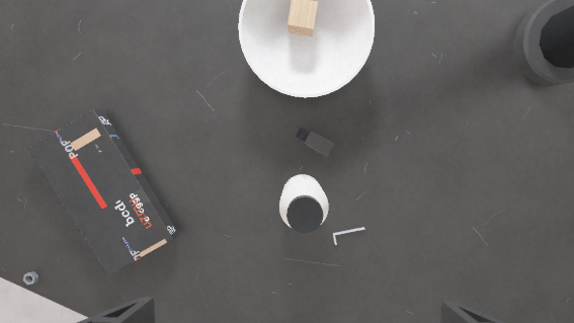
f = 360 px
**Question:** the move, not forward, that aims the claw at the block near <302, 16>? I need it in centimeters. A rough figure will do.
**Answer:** right 0; up 17

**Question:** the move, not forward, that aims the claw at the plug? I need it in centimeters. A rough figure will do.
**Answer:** right 2; up 5

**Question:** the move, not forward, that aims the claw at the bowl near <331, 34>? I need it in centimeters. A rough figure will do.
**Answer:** right 4; up 16

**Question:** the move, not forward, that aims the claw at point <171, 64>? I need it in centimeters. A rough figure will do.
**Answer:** left 14; up 13

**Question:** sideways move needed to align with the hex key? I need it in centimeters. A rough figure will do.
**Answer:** right 5

